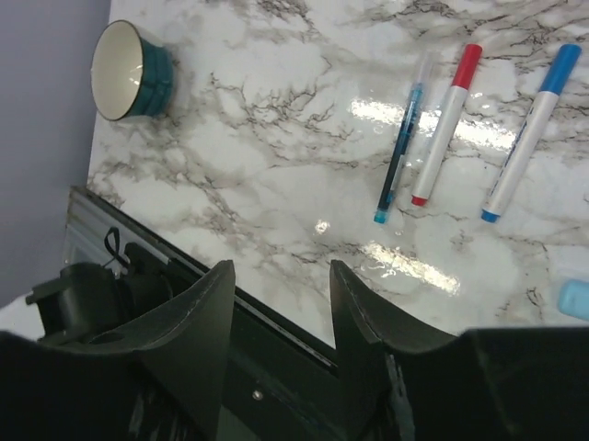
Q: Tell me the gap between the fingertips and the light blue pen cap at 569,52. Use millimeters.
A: 235 mm in a straight line.
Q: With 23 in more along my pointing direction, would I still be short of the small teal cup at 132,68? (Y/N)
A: N
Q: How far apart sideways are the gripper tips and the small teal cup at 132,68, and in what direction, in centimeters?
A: 18.9 cm left, more or less.
